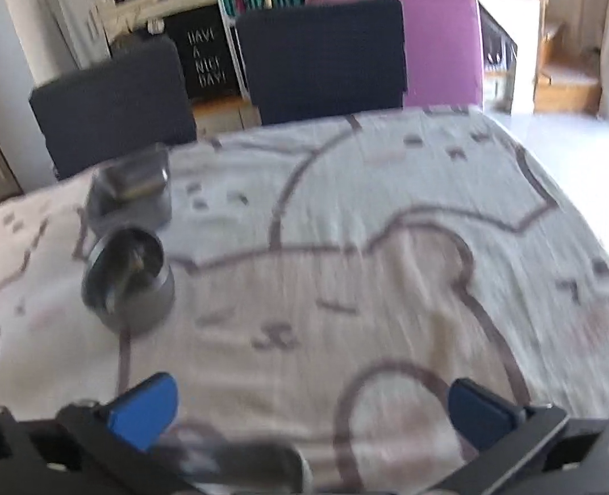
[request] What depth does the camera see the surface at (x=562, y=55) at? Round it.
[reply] around 7 feet
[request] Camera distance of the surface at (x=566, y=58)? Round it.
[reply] around 7 feet
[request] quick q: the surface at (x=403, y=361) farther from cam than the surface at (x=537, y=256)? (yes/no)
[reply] no
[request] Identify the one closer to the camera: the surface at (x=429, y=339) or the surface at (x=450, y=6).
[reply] the surface at (x=429, y=339)
